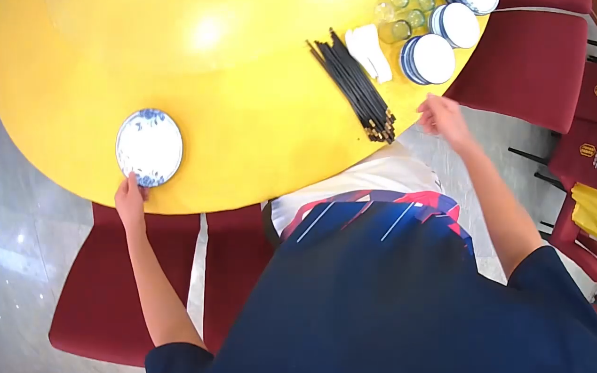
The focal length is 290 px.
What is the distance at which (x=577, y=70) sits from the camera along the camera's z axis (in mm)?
469

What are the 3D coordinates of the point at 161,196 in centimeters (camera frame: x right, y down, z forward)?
(-31.6, 1.8, 60.8)

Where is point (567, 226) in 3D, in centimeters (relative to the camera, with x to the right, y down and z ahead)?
(207.2, 29.7, 150.5)

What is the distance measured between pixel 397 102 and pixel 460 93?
23.0cm

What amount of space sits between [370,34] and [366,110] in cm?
17.5

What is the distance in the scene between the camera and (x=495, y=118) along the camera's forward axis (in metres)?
1.545

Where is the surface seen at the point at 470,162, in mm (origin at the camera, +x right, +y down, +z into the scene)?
(290, -44, 429)

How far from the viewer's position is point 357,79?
60.2cm

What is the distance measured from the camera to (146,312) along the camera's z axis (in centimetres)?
41.5

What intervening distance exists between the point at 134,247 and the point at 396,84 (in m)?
0.654

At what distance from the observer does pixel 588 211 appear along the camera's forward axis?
1269 millimetres

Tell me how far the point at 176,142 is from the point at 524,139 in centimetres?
223.5

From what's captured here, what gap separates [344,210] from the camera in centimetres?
41.4

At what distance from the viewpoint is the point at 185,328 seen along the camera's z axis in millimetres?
418

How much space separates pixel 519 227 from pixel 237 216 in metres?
0.718

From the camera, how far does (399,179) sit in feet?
1.846

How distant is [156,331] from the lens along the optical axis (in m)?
0.397

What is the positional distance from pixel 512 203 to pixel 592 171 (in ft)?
4.882
